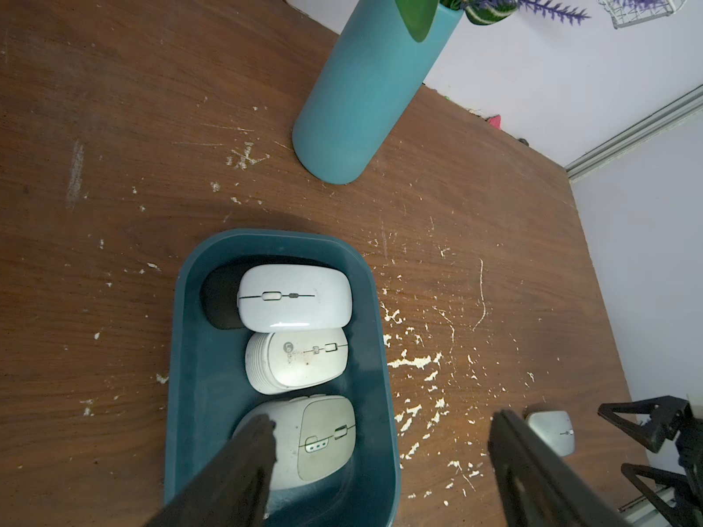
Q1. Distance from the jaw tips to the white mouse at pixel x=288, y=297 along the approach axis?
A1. I'd say 14.7 centimetres.

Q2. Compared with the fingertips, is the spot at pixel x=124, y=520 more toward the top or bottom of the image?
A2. The spot at pixel x=124, y=520 is closer to the bottom edge than the fingertips.

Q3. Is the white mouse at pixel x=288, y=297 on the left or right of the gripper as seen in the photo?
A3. It's left for the white mouse at pixel x=288, y=297.

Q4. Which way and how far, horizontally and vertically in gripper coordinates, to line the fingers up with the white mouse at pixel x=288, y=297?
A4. Move 7.5 centimetres to the left and 5.1 centimetres down.

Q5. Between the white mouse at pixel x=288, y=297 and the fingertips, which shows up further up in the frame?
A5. In the frame, the white mouse at pixel x=288, y=297 appears further up.

